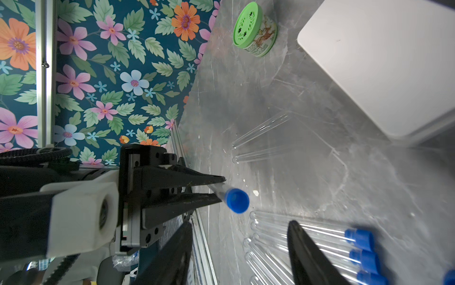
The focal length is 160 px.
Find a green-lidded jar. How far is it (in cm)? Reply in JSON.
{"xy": [255, 31], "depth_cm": 25.8}
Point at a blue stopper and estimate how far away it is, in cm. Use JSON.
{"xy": [240, 196], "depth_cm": 16.1}
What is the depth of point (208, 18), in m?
0.557
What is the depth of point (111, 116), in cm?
62.7
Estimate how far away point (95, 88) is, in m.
0.559
